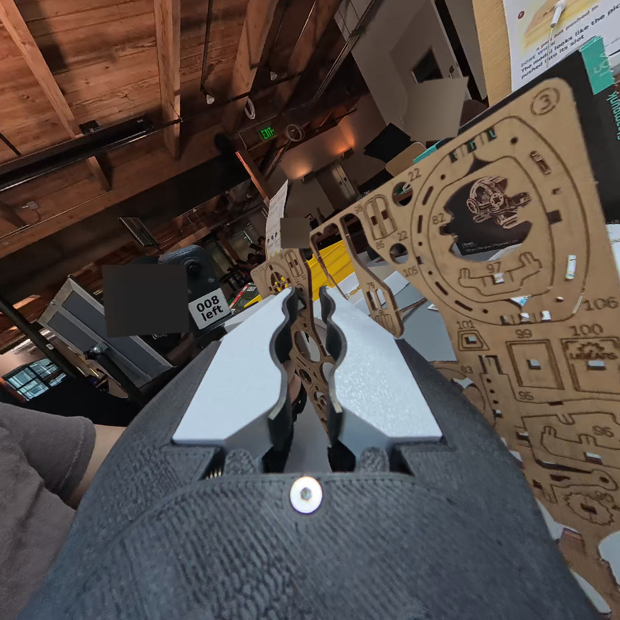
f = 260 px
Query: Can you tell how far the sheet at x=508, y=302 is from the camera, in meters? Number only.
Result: 0.075
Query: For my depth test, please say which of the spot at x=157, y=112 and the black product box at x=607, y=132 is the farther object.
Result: spot at x=157, y=112
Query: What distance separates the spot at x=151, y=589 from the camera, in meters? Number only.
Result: 0.040
